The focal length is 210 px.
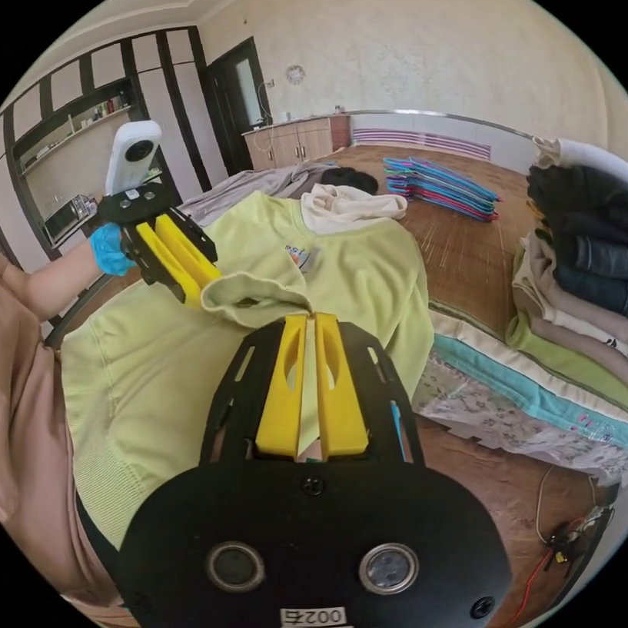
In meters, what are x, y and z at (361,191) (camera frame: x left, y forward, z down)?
(-0.171, 0.691, -0.441)

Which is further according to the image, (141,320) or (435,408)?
(435,408)

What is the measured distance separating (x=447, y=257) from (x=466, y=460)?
0.781m

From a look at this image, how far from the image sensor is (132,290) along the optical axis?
357 mm

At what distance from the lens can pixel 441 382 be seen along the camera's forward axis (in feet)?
1.267

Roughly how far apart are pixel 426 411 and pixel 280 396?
56.2 cm

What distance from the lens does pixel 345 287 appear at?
344 mm

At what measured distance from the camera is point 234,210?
59.1 centimetres

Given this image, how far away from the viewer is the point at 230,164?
3.088 meters

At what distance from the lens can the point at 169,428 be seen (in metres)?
0.153

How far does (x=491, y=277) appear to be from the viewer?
382 millimetres

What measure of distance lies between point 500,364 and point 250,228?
2.206 feet

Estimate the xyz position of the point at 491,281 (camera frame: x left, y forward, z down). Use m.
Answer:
(-0.391, 0.375, -0.072)

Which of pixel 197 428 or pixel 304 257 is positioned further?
pixel 304 257

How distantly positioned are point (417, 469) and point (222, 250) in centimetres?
54.8

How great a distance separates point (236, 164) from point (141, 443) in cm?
420.6

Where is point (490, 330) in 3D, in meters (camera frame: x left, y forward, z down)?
(-0.311, 0.302, 0.028)

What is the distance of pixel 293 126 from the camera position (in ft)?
6.069

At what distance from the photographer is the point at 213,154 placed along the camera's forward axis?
9.278ft

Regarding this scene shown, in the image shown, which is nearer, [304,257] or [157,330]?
[157,330]

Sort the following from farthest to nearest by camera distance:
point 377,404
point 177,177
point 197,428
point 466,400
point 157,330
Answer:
point 177,177 → point 466,400 → point 157,330 → point 197,428 → point 377,404

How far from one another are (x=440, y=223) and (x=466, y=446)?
84.0cm

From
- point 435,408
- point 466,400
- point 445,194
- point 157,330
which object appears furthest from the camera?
point 445,194
